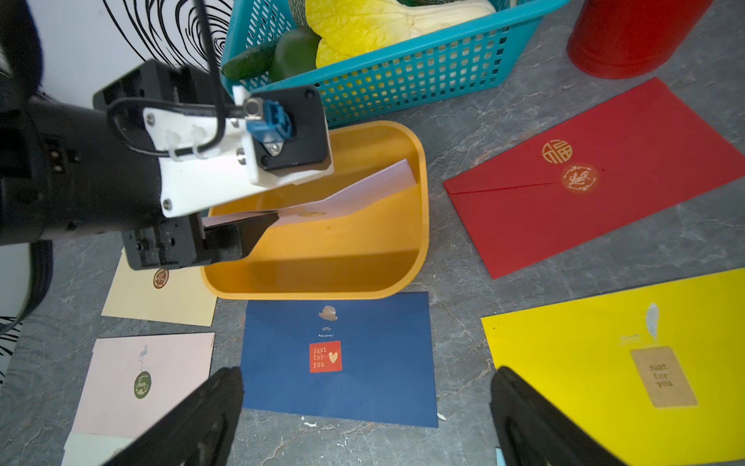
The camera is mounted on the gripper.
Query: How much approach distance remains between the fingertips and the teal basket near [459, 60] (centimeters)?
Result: 23.7 centimeters
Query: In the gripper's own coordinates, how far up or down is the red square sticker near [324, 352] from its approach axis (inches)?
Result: Down: 5.7 inches
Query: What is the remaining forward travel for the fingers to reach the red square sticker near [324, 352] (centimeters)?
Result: 13.4 centimeters
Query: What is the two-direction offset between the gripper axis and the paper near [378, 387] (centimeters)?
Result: Right: 1.1 centimeters, then down: 15.1 centimeters
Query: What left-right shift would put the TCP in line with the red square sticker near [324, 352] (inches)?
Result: Left: 1.8 inches
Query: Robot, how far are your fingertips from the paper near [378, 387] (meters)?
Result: 0.182 meters
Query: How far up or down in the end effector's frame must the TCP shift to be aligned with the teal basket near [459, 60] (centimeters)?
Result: Up: 11.4 centimeters
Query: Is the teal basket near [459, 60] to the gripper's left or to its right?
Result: Right
